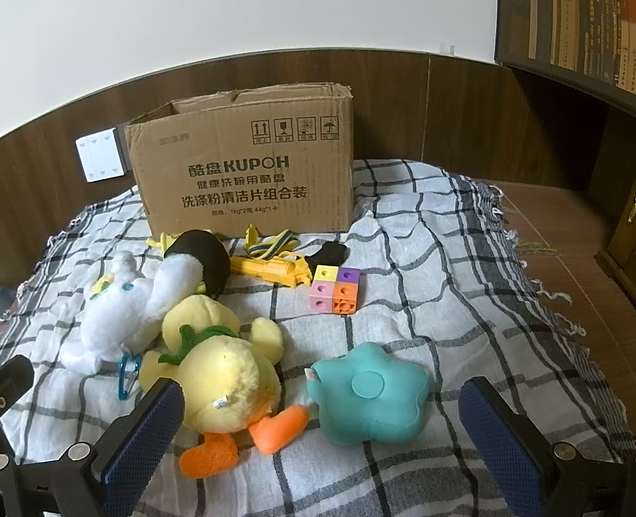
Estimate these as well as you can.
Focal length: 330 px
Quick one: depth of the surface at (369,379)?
200 millimeters
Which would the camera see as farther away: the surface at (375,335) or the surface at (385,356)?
the surface at (375,335)
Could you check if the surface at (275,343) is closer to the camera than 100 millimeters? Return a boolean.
false
